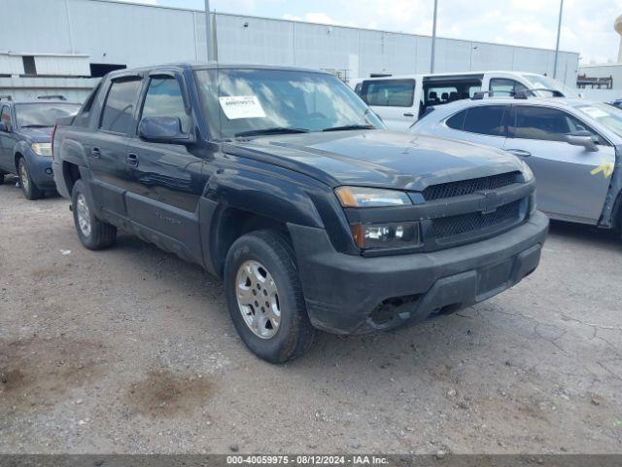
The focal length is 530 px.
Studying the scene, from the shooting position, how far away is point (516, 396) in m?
3.03

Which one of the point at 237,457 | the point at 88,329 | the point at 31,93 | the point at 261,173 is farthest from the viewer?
the point at 31,93

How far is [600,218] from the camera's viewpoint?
227 inches

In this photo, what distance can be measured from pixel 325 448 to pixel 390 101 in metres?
10.1

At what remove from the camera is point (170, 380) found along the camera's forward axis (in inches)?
127

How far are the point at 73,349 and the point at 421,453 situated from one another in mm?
2430

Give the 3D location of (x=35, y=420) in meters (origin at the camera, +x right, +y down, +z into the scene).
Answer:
(-1.49, 1.01, 2.84)

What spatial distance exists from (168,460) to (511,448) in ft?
5.51

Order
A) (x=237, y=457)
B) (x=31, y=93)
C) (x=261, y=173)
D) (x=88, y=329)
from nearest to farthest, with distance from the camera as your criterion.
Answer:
(x=237, y=457) < (x=261, y=173) < (x=88, y=329) < (x=31, y=93)

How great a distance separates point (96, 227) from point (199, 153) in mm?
2481

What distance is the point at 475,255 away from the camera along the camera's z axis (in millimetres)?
2936

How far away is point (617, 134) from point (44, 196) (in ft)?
29.2

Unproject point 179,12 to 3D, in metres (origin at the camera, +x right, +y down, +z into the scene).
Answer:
(-8.99, -15.10, 35.91)

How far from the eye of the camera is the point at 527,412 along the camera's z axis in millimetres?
2883

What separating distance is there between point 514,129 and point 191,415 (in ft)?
17.6

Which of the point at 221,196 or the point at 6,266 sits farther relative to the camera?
the point at 6,266

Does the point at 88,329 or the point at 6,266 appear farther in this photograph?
the point at 6,266

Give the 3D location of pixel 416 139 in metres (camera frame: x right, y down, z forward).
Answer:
(0.77, -0.68, 3.83)

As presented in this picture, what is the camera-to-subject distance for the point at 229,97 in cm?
386

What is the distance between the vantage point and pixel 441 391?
3094mm

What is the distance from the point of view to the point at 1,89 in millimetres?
24062

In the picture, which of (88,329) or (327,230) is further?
(88,329)

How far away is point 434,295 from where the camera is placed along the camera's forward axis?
2768 millimetres
